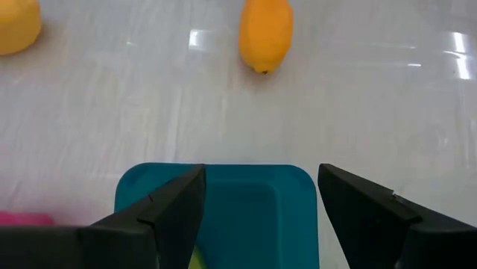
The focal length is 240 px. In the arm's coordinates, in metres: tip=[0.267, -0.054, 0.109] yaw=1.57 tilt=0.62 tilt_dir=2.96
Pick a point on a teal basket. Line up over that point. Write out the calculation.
Teal basket: at (253, 217)
Going straight down, the gripper lands at: (236, 190)
Gap right in the image ≈ 0.015 m
Gap up in the image ≈ -0.023 m
Image right, in the arm's axes = (cos(yaw), sin(yaw)) = (cos(1.57), sin(1.57)) = (0.001, 1.000)
Image up, in the arm's axes = (-sin(yaw), cos(yaw)) = (-1.000, 0.001)
Move = gap right · image right + gap up · image up = 0.015 · (0.001, 1.000) + (-0.023) · (-1.000, 0.001) = (0.023, 0.015) m
Target = tip + move = (0.267, -0.054) + (0.023, 0.015) = (0.290, -0.039) m
Length of the move = √(0.023² + 0.015²) = 0.027 m
Lined up before moving (within 0.02 m)? 0.027 ≥ 0.02, so no
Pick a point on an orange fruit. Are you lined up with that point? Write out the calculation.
Orange fruit: at (265, 33)
Going straight down, the gripper lands at: (236, 190)
Gap right in the image ≈ 0.019 m
Gap up in the image ≈ 0.125 m
Image right, in the arm's axes = (cos(yaw), sin(yaw)) = (cos(1.57), sin(1.57)) = (0.001, 1.000)
Image up, in the arm's axes = (-sin(yaw), cos(yaw)) = (-1.000, 0.001)
Move = gap right · image right + gap up · image up = 0.019 · (0.001, 1.000) + 0.125 · (-1.000, 0.001) = (-0.125, 0.019) m
Target = tip + move = (0.267, -0.054) + (-0.125, 0.019) = (0.142, -0.035) m
Length of the move = √((-0.125)² + 0.019²) = 0.126 m
Lined up (within 0.02 m)? 0.126 ≥ 0.02, so no
